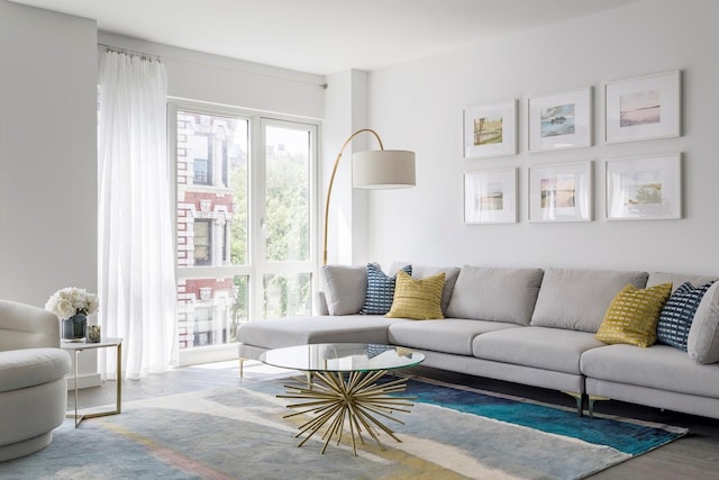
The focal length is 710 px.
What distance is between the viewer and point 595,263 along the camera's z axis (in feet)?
17.2

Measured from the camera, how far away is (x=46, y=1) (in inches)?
195

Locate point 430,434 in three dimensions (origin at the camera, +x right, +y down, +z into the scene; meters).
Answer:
(0.39, 1.06, 3.89)

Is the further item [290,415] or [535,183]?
[535,183]

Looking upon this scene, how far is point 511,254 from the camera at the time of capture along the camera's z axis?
5.81 metres

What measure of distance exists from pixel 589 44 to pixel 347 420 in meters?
3.25

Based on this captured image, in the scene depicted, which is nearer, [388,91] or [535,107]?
[535,107]

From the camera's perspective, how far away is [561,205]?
544 cm

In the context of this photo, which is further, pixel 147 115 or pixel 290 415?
pixel 147 115

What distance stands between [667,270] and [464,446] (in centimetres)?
211

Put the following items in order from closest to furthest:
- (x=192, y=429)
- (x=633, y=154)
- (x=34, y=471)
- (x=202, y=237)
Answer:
(x=34, y=471) < (x=192, y=429) < (x=633, y=154) < (x=202, y=237)

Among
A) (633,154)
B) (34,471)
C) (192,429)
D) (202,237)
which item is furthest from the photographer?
(202,237)

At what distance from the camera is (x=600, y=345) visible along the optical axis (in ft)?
14.1

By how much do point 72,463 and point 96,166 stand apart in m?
2.59

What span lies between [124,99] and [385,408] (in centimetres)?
338

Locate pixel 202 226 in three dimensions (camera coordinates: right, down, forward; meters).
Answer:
(-1.40, -0.12, 6.37)

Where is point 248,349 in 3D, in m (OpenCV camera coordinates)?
(-0.85, 0.84, 5.48)

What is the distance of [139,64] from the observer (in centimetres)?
580

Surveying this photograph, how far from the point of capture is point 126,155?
568 cm

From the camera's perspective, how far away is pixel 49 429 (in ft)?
12.1

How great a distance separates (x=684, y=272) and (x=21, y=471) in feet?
13.4

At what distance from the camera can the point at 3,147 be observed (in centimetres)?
495

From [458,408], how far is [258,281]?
9.20 ft
